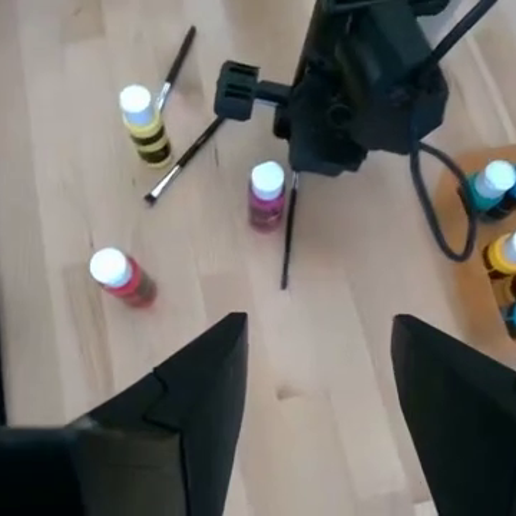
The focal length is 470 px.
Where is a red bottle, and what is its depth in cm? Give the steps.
Location: (116, 271)
Edges: (109, 292), (137, 264)
Size in pixels = sqrt((137 - 109)^2 + (292 - 264)^2) = 40 px
Actual size ≈ 3.1 cm
Depth = focal length * actual size / size in pixels = 470 * 3.1 / 40 = 36.4 cm
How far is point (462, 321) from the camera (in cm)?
45.7
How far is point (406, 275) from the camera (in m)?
0.467
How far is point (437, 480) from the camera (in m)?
0.083
